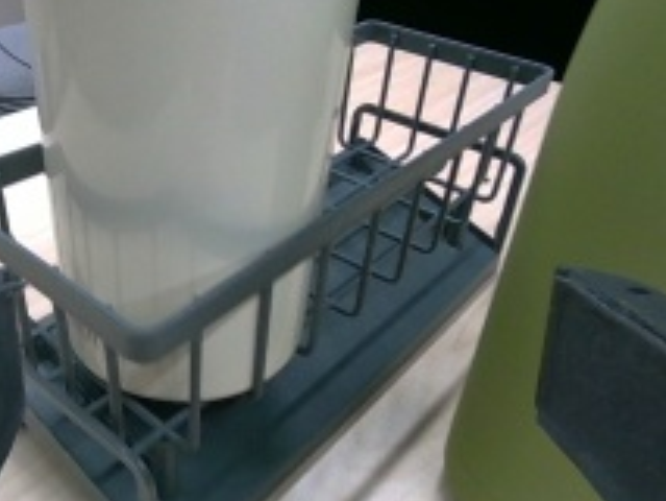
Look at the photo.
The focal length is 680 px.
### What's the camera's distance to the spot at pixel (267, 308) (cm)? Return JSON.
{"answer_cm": 18.0}

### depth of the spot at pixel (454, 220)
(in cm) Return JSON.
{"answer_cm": 32.7}

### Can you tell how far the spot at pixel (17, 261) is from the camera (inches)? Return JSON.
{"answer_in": 6.1}

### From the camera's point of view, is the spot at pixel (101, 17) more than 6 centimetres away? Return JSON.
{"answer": true}

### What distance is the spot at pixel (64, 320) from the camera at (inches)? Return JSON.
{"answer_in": 6.4}

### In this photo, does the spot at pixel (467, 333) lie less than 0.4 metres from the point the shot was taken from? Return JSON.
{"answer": true}

